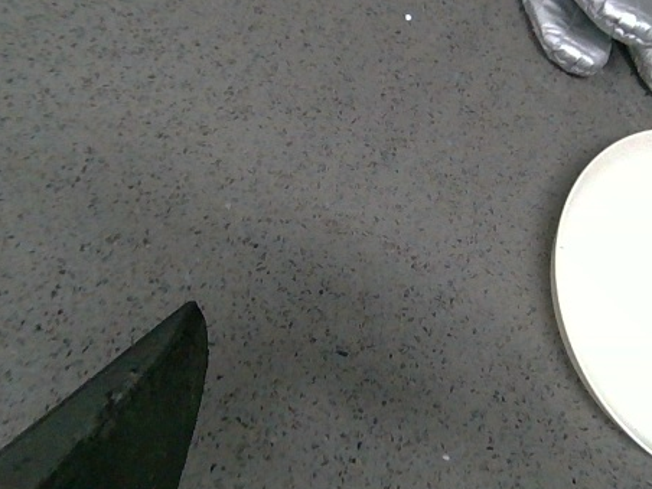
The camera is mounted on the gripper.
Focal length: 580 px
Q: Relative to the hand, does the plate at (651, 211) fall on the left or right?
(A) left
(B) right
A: (B)
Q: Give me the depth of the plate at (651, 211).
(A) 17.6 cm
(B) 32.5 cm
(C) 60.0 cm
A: (B)
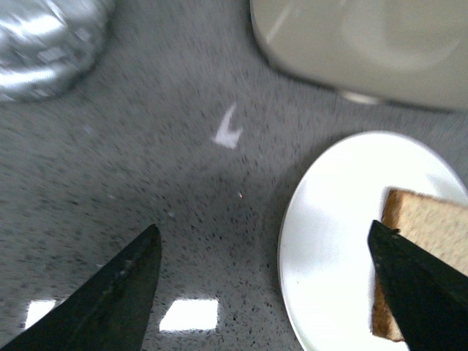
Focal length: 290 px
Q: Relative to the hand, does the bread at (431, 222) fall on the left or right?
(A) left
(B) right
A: (B)
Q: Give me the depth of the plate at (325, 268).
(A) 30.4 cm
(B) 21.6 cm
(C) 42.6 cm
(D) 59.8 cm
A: (B)
